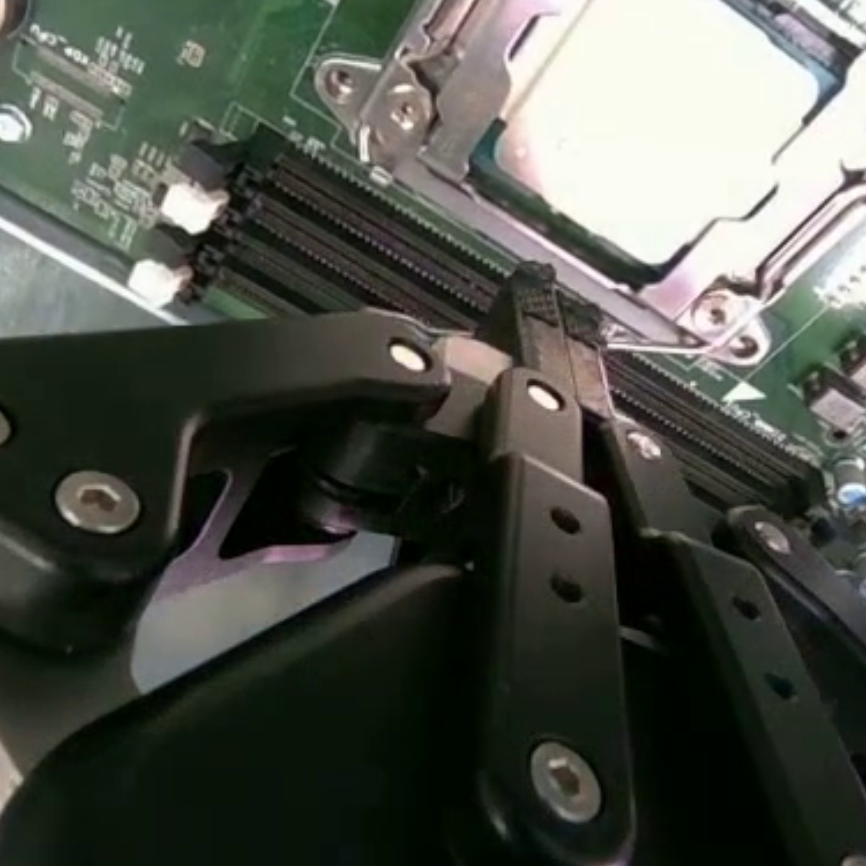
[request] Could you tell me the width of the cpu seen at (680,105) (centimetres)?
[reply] 4.2 cm or so.
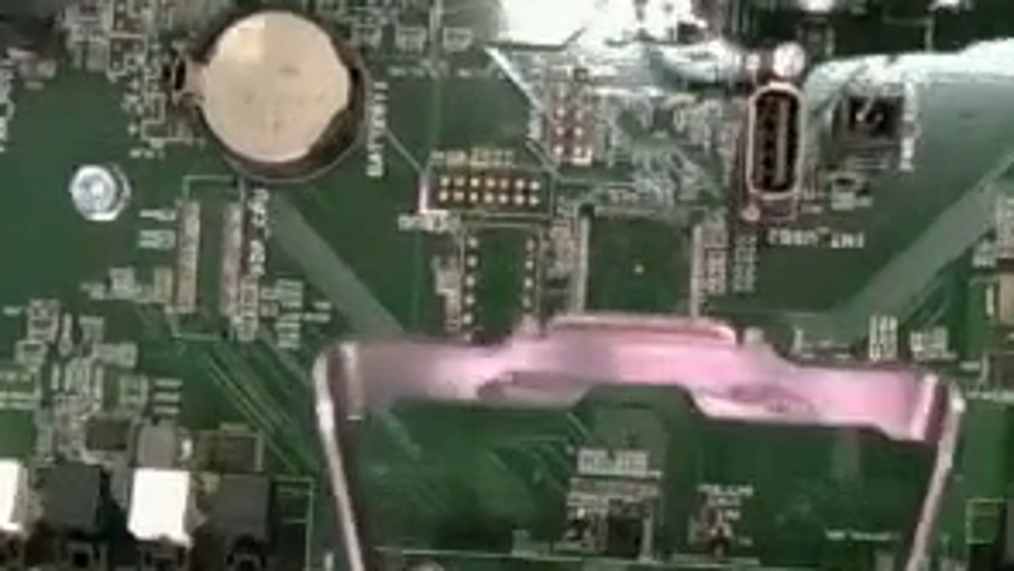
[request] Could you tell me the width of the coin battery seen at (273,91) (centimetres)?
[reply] 2.3 cm or so.
